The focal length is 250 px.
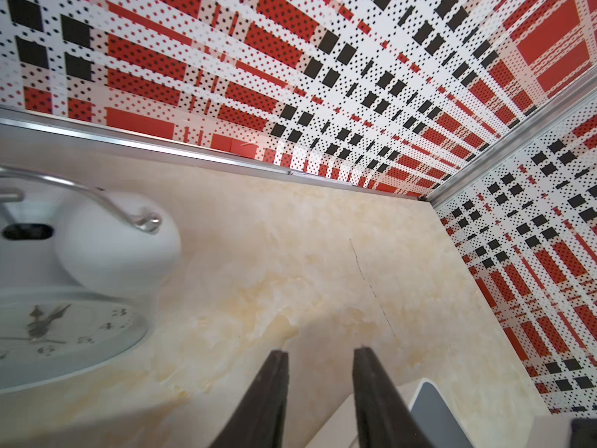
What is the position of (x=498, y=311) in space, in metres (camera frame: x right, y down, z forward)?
(0.487, 0.200, 0.574)

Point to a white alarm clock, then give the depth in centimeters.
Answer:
(45, 337), 14.2 centimeters

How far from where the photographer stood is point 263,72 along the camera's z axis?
12.44 inches

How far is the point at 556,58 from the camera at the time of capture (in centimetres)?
39.1

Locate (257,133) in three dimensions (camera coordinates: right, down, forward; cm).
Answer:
(-6.0, -13.0, 39.2)

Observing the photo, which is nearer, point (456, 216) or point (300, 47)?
point (300, 47)

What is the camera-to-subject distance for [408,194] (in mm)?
638

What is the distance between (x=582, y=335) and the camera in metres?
0.46

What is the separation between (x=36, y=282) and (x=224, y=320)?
157mm

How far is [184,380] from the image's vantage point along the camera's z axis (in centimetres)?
20.9

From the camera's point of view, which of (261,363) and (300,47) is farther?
(300,47)

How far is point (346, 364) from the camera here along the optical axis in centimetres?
28.6

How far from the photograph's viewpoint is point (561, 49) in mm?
379

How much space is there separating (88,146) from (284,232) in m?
0.23

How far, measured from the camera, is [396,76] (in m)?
0.36

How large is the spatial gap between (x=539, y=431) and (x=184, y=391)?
0.24 m

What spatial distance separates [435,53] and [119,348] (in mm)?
469

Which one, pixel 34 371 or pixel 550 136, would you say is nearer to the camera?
pixel 34 371
